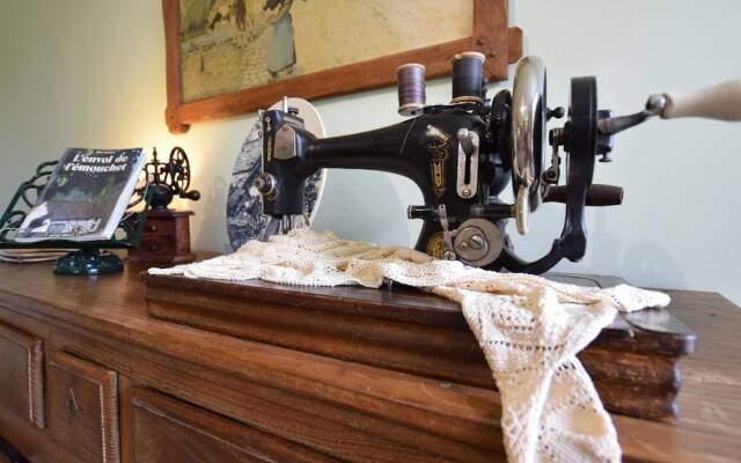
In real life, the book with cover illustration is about 247 millimetres long.
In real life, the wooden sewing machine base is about 397 millimetres long.
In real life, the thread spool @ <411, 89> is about 54 millimetres long.
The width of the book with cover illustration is 148 millimetres.
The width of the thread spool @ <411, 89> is 28 millimetres.
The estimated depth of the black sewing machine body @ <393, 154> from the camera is 496 millimetres.
